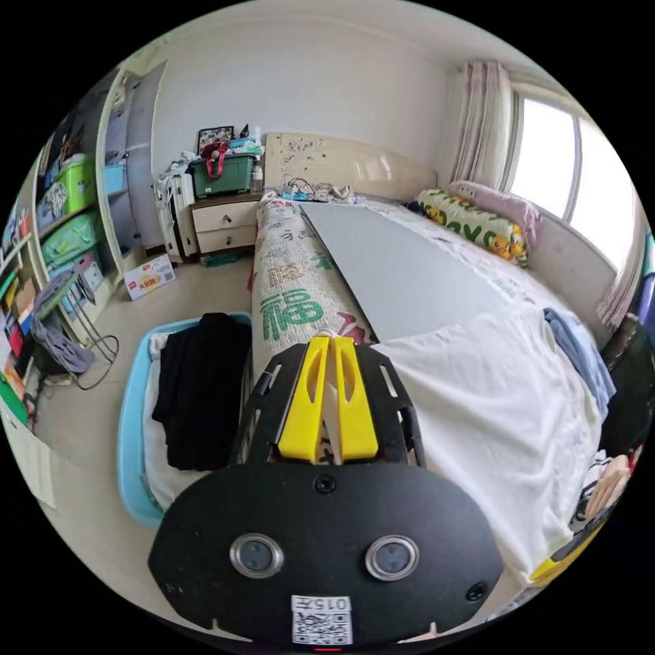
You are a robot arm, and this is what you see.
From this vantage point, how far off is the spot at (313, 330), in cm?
About 32.3 cm.

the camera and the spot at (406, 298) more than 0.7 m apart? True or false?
False.

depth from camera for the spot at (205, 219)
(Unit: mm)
Depth: 1363 mm.

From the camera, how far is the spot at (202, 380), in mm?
Approximately 457 mm.

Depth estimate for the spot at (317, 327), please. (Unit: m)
It's roughly 0.330 m from the lens.

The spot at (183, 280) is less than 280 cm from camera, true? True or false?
True.

